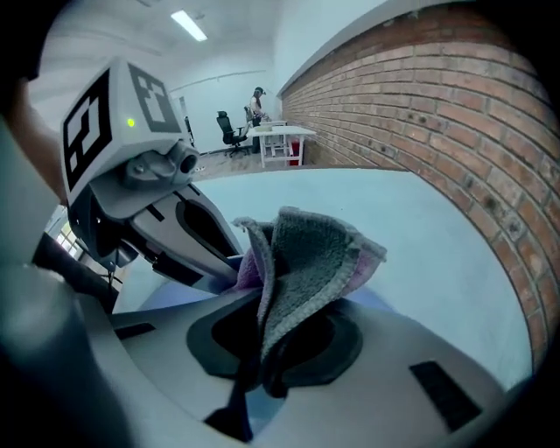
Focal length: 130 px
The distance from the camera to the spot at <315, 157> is one hundred thirty-five centimetres.
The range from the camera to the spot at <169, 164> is eight centimetres.
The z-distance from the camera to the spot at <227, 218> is twenty-one centimetres.
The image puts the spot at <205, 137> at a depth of two hundred ninety-five centimetres.
